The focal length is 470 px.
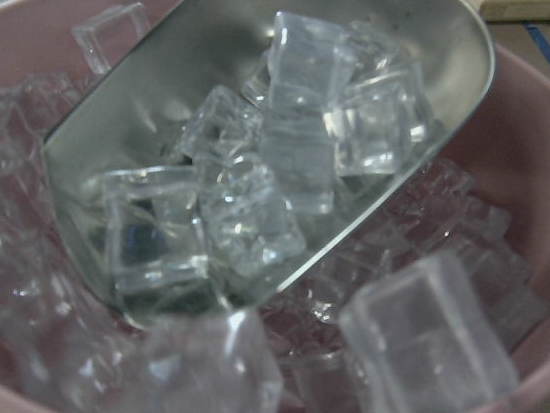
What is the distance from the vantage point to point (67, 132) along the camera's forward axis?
152 mm

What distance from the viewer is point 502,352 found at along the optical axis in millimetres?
112

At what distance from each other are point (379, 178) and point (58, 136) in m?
0.107

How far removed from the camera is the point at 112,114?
0.539ft

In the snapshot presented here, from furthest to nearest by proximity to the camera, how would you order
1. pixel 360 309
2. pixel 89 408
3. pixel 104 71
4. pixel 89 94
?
pixel 104 71 → pixel 89 94 → pixel 360 309 → pixel 89 408

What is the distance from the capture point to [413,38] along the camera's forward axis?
191mm

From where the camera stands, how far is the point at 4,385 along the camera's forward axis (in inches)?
4.05

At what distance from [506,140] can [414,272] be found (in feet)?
0.276

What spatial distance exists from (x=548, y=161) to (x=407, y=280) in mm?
78

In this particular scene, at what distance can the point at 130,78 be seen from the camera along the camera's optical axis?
0.572 feet

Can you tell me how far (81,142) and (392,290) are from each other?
0.111 meters

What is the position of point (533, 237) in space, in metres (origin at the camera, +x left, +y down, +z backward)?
(-0.091, 0.011, -0.164)

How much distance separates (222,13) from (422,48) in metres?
0.085

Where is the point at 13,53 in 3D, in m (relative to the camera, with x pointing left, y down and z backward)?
(0.096, -0.056, -0.170)

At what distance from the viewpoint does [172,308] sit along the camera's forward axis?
14.3 cm

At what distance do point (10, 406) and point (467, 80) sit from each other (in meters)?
0.182

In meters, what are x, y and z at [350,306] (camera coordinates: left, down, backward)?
(-0.022, 0.029, -0.137)

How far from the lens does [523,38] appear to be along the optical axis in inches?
13.84

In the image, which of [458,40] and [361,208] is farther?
[458,40]

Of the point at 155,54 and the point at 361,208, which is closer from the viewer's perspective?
the point at 361,208

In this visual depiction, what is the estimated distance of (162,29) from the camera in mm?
186

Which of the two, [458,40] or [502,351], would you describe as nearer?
[502,351]

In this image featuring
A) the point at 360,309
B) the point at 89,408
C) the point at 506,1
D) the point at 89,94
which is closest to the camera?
the point at 89,408
